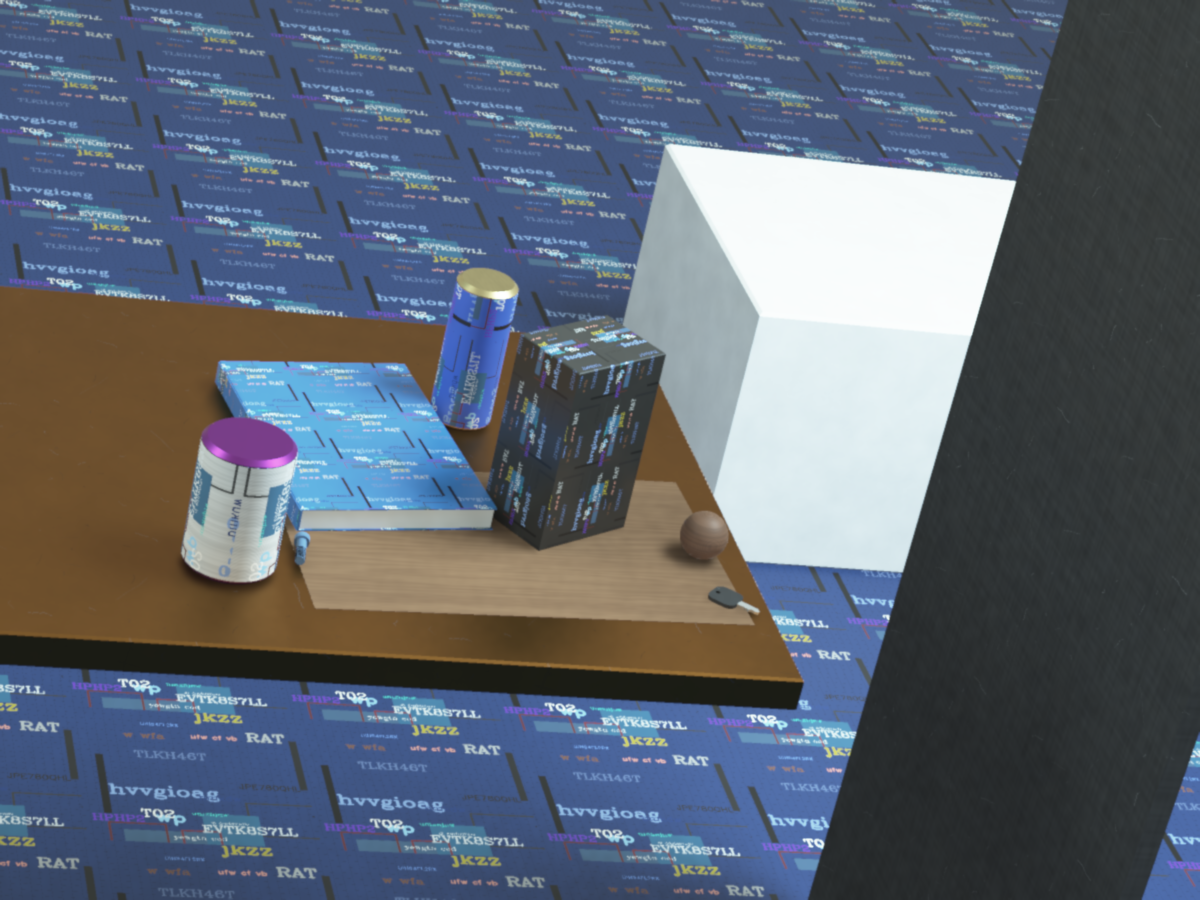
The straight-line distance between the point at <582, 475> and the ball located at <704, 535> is eleven centimetres.
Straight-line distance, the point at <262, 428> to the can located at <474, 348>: thirty-one centimetres.
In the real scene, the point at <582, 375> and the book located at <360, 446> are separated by twenty-three centimetres, point to point.
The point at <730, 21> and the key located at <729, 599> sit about three hundred twenty-five centimetres from each other.
